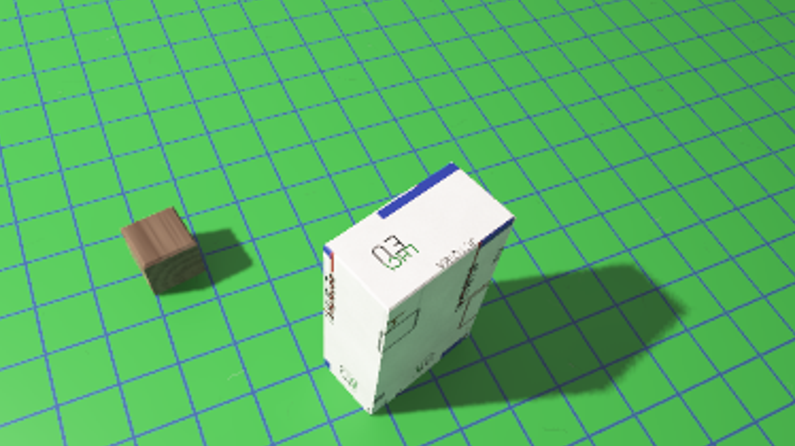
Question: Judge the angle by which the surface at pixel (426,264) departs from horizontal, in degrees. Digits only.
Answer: 1

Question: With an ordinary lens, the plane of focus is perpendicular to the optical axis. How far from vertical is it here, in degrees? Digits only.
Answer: 53

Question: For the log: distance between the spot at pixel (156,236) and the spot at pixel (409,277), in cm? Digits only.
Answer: 14.7

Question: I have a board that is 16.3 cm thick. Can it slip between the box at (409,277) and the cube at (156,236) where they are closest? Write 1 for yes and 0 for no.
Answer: 0

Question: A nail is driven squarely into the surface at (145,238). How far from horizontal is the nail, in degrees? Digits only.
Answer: 89

